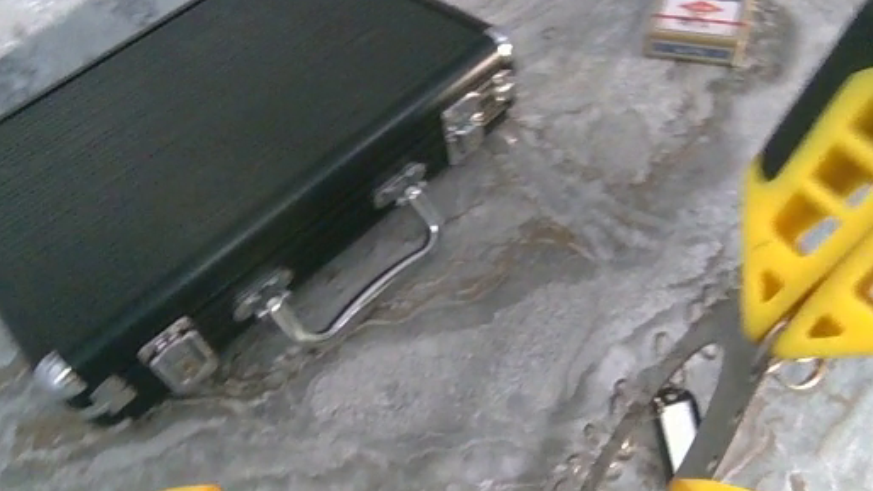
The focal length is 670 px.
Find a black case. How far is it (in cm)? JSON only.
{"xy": [136, 214], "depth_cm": 33.1}
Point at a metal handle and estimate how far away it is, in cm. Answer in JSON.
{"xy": [267, 303], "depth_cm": 33.2}
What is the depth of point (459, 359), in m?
0.332
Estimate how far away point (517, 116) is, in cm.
42.4
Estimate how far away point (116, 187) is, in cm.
34.4
